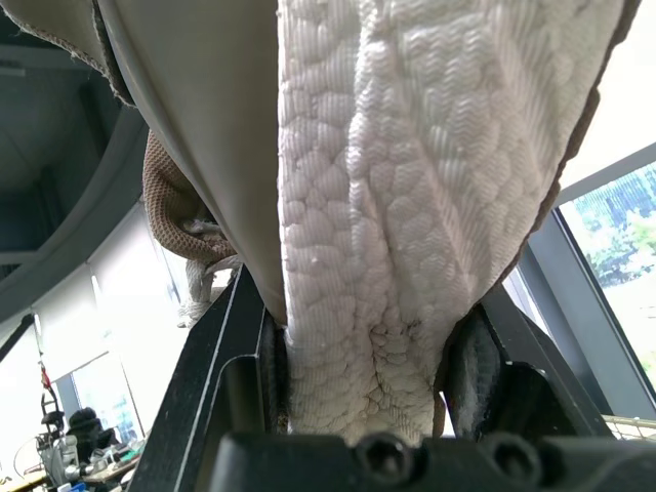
- Estimate depth: pixel [311, 70]. Answer in centimetres.
- Roughly 5.8 cm.
- Please give distance of pixel [217, 211] from pixel [311, 70]. Answer in centimetres.
- Roughly 2.6 cm.
- Determine the distance from pixel [283, 274] to pixel [360, 294]. Answer in centimetres.
- Roughly 1.3 cm.
- Work out how far pixel [259, 180] is from the camera's viewpoint. Answer in centimetres.
- Roughly 6.2 cm.
